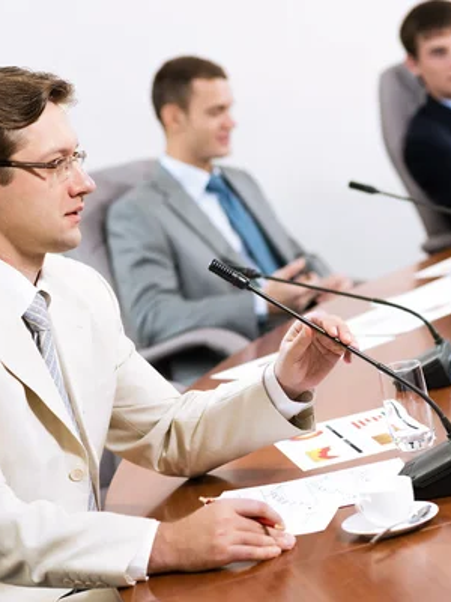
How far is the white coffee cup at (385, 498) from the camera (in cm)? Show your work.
Endpoints: (356, 501), (414, 501)
True span ≈ 5.7 cm
Span in the image = 414 − 356 = 58 px
Focal length ≈ 2040 px
Distance from the camera = focal length × true span / span in the image = 2040 × 5.7 / 58 = 200.5 cm
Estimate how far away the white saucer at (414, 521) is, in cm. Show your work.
Endpoints: (341, 528), (438, 510)
True span ≈ 9.8 cm
Span in the image = √((438 − 341)² + (528 − 510)²) = 99 px
Distance from the camera = focal length × true span / span in the image = 2040 × 9.8 / 99 = 201.9 cm
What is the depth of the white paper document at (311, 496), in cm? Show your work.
Endpoints: (220, 498), (403, 462)
True span ≈ 19.8 cm
Span in the image = √((403 − 220)² + (498 − 462)²) = 187 px
Distance from the camera = focal length × true span / span in the image = 2040 × 19.8 / 187 = 216.0 cm
